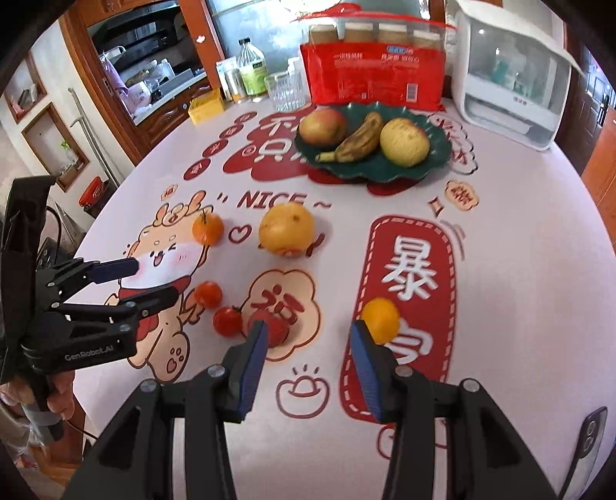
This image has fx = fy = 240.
(1) Looking at this photo, what's the depth of the point at x=461, y=139? Round it. Don't use digits.
Solution: Thirty-one centimetres.
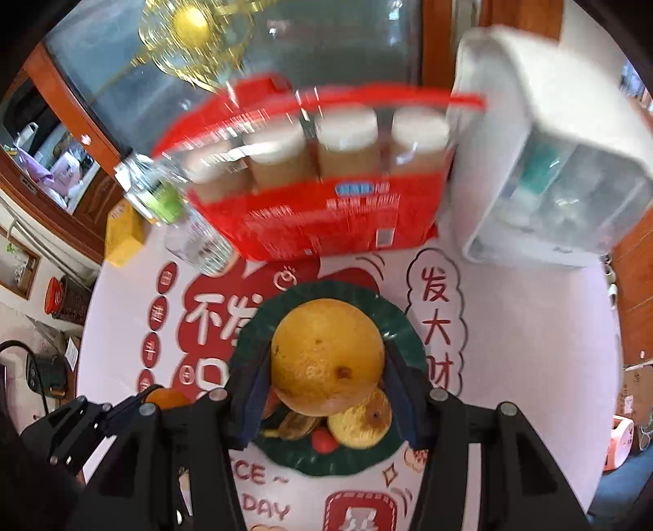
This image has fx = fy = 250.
(2) Looking at this photo, what's the depth of the point at x=314, y=95? Round it. Don't use digits.
Solution: Sixteen centimetres.
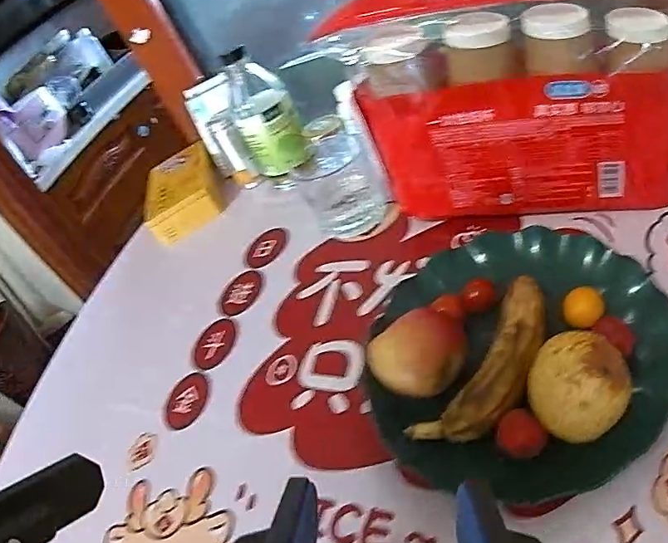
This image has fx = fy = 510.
(3) Looking at this photo, what's the depth of the point at x=406, y=523? Round it. Don't use digits.
Solution: Thirty-one centimetres.
